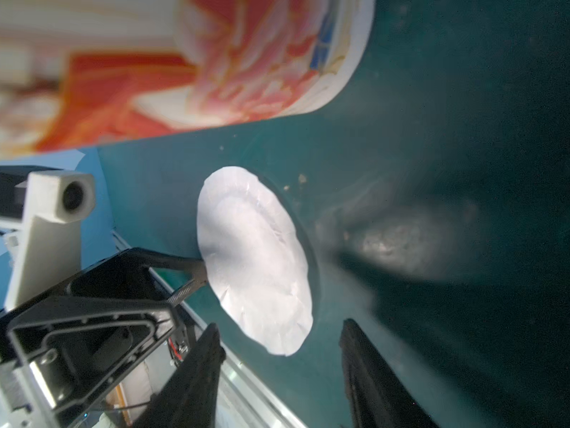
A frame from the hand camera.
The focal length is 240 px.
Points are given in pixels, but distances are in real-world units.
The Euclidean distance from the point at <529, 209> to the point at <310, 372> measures 13.2 cm.
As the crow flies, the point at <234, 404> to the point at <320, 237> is 20.9 cm.
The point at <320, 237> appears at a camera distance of 12.2 cm.
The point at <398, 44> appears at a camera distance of 8.2 cm.
